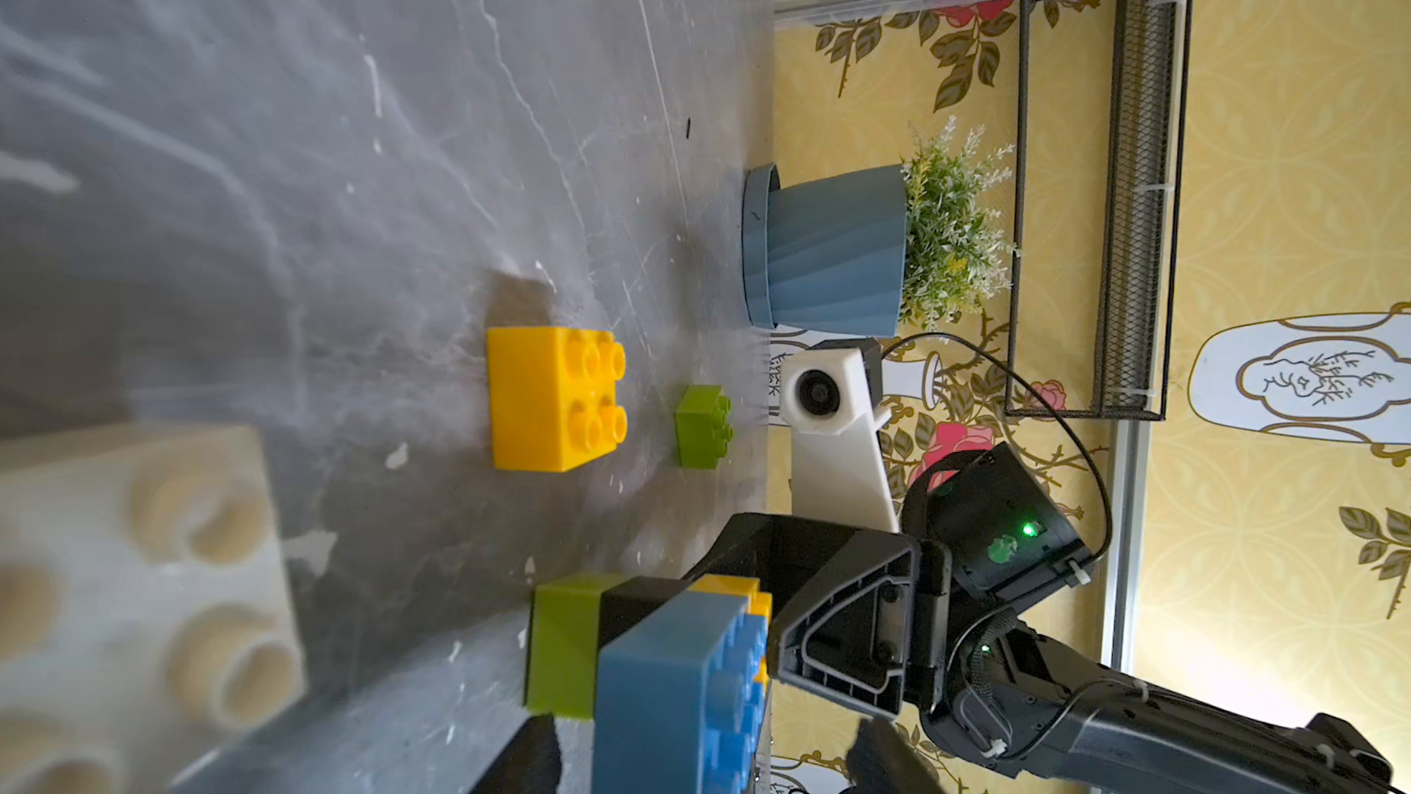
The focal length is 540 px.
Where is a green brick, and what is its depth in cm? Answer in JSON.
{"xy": [702, 411], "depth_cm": 27.3}
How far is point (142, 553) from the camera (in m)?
0.05
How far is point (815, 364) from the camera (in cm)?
19.9
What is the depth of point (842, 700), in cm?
17.9
